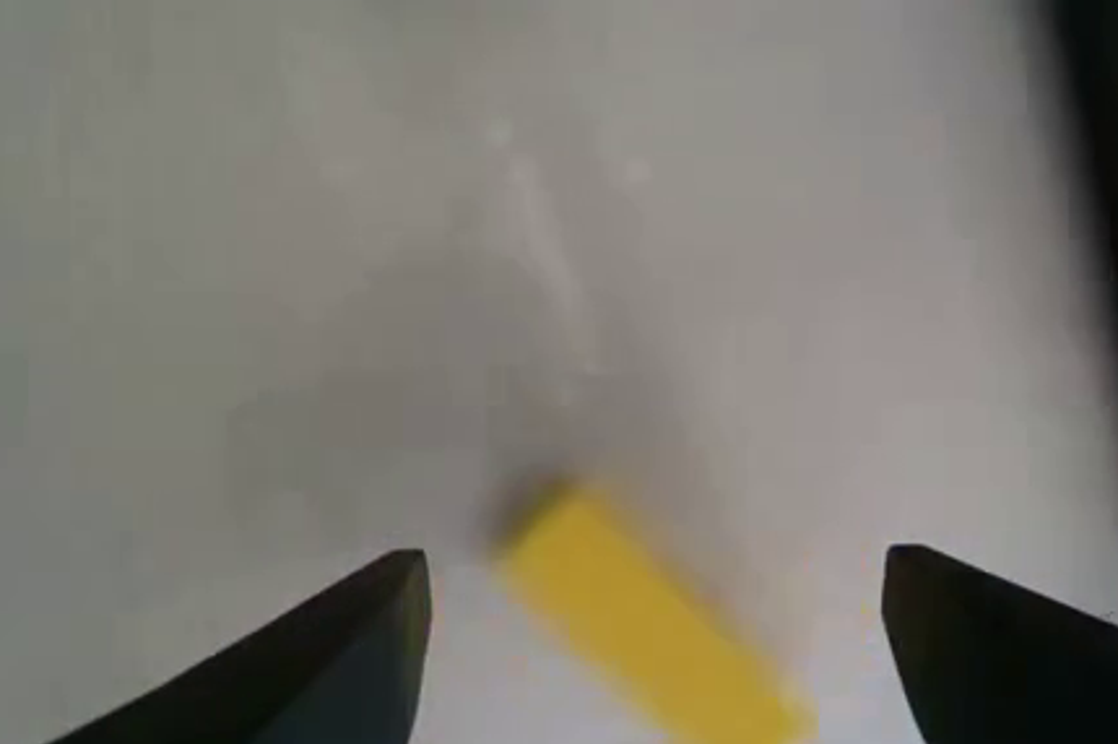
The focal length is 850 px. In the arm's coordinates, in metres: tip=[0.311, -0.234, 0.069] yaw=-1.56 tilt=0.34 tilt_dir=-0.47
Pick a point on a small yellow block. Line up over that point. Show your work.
Small yellow block: pixel (653, 636)
Where the gripper would land: (572, 532)
Offset right in the image: about 0.018 m
Offset up in the image: about -0.022 m
Image right, in the arm's axes = (cos(yaw), sin(yaw)) = (cos(-1.56), sin(-1.56)) = (0.011, -1.000)
Image up, in the arm's axes = (-sin(yaw), cos(yaw)) = (1.000, 0.011)
Move = offset right * image right + offset up * image up = 0.018 * (0.011, -1.000) + (-0.022) * (1.000, 0.011) = (-0.022, -0.018) m
New position = tip + move = (0.311, -0.234) + (-0.022, -0.018) = (0.289, -0.252) m
Distance to move = sqrt((-0.022)^2 + (-0.018)^2) = 0.028 m
Lined up already (within 0.02 m)? 0.028 >= 0.02, so no
